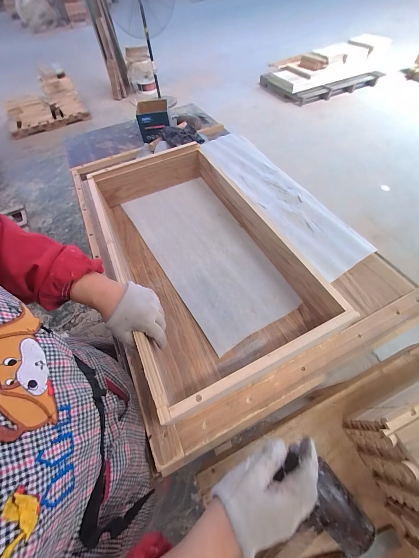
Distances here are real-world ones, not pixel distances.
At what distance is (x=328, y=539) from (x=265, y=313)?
1.242ft

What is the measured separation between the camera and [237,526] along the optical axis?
0.218 m

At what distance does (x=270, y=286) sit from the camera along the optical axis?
54.5 cm

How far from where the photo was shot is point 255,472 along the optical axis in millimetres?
250

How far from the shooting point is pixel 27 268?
0.306 m

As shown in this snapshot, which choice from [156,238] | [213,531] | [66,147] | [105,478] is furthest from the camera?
[66,147]

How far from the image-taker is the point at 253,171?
0.829m

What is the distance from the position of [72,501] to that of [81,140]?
138.6 cm

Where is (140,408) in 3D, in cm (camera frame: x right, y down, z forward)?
(-12.5, 23.3, 40.2)

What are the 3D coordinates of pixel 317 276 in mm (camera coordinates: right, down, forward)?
(213, -4, 441)

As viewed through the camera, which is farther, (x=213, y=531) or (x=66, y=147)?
(x=66, y=147)

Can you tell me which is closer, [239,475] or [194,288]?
[239,475]

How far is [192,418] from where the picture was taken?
39.2 cm

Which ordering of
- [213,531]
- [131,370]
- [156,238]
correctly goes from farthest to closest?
[156,238] > [131,370] > [213,531]

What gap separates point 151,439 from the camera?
378mm

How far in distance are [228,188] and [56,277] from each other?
0.507 metres

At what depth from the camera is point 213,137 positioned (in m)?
1.039

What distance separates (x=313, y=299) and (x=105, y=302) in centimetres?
40.6

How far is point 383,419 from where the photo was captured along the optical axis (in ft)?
1.067

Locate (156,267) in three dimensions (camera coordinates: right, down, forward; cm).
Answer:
(-14.4, -3.1, 60.6)

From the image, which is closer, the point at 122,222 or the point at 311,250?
the point at 311,250

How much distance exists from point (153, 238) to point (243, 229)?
0.866ft

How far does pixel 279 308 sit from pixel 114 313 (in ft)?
1.148
